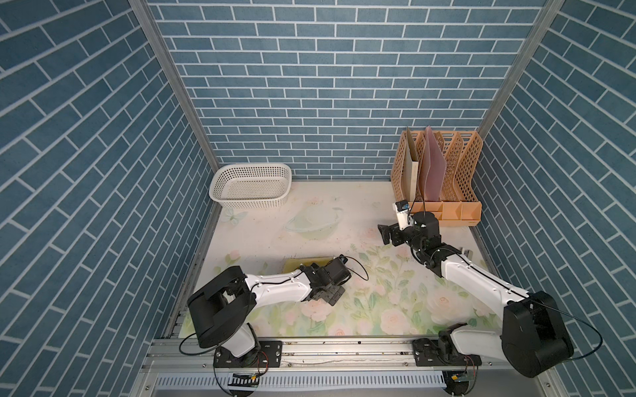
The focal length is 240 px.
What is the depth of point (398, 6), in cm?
72.3
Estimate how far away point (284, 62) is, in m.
0.837
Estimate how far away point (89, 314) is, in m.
0.568
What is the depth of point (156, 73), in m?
0.800
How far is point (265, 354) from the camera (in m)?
0.744
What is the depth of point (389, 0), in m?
0.713
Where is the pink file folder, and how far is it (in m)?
(433, 163), 0.937 m
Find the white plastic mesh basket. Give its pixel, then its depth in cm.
(236, 186), 120.5 cm
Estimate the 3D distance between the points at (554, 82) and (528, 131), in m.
0.152
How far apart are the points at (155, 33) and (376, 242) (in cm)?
103.9
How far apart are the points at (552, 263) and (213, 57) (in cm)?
126.1
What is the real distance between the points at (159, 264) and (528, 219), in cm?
123.8
